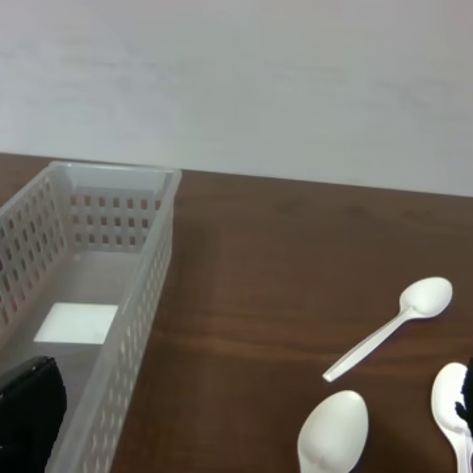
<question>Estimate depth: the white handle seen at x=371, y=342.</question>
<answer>34.9 centimeters.</answer>
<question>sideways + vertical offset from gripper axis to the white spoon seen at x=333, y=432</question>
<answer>4.9 centimeters right and 15.6 centimeters down.</answer>
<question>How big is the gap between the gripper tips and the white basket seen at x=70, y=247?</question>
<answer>37.1 centimeters.</answer>
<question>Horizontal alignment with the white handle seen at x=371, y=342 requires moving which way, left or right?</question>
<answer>Right.</answer>
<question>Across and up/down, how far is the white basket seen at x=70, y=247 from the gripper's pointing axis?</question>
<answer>18.4 centimeters left and 11.4 centimeters down.</answer>
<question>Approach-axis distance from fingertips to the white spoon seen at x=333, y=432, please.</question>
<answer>12.2 centimeters.</answer>
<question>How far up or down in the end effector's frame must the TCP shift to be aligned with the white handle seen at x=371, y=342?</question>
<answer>15.4 centimeters down.</answer>
